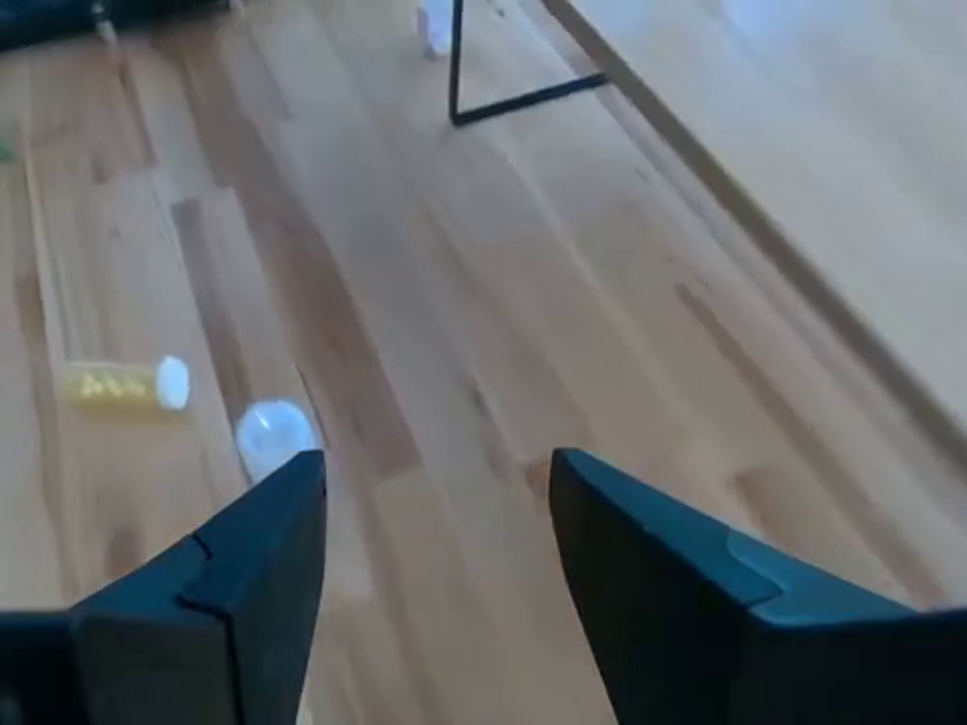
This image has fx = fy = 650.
Robot, how far are your fingertips from the bottle at (99,383)? I need it in mm.
302 millimeters.

